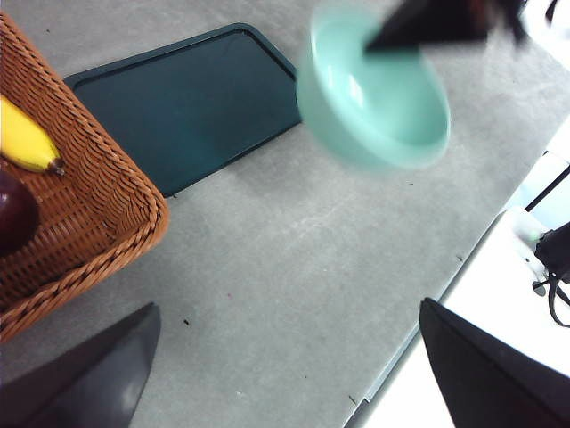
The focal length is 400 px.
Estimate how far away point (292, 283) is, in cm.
39.1
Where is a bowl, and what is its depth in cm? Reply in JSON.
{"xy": [377, 107], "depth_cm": 38.2}
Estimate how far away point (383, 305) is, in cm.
41.4
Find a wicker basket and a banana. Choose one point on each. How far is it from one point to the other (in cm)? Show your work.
Wicker basket: pixel (103, 214), depth ≈ 34.5 cm
Banana: pixel (27, 144), depth ≈ 31.6 cm
Gap across the image ≈ 7.1 cm
Depth gap = 34.5 - 31.6 = 2.9 cm
Straight-line distance = √(gap across the image² + depth gap²) = √(7.1² + 2.9²) = 7.7 cm
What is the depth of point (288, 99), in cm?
50.9
